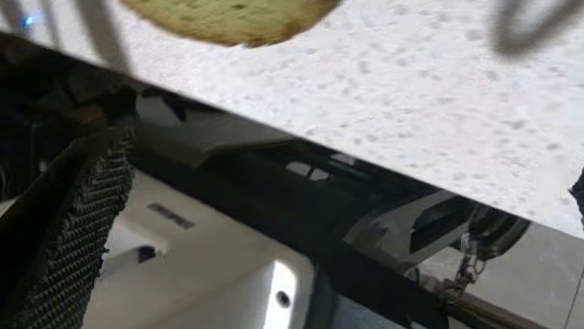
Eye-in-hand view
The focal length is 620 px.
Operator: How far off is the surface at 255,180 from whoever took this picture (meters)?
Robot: Maybe 0.487 meters.
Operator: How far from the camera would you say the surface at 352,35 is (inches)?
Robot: I'd say 8.1 inches.
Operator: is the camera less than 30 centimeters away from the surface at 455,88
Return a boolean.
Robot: True
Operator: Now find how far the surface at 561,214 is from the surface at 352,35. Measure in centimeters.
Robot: Approximately 8.8 centimeters.
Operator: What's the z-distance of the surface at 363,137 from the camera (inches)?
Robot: 9.0 inches, roughly.
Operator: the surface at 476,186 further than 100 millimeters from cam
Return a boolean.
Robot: True
